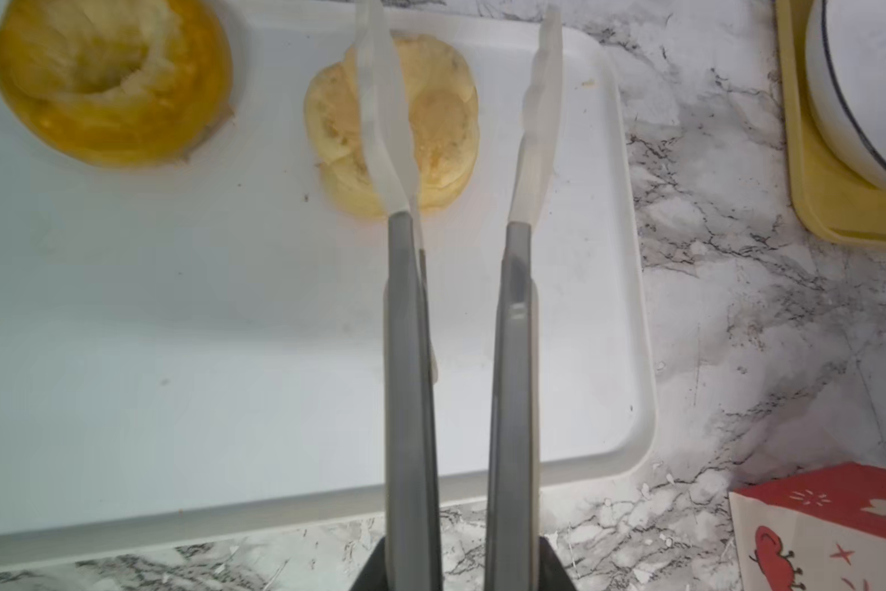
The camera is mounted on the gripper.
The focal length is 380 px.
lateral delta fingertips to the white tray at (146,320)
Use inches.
Left 6.1 in
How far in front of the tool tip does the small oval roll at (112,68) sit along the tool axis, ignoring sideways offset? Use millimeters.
145 mm
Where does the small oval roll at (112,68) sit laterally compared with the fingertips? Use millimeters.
Left 158 mm
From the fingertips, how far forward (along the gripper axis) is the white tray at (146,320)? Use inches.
4.4 in
